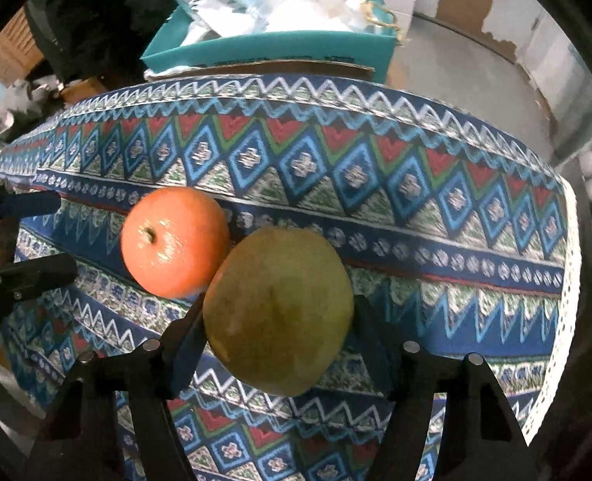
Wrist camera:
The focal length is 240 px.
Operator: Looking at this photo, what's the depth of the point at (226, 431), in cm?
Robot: ~12.1 cm
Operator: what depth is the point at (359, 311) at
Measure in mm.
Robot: ~97 mm
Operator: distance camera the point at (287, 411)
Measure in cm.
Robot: ~12.4 cm
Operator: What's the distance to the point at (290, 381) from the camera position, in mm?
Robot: ~81 mm
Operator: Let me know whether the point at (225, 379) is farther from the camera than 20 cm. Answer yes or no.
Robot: No
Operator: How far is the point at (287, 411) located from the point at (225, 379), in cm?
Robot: ~4.5 cm
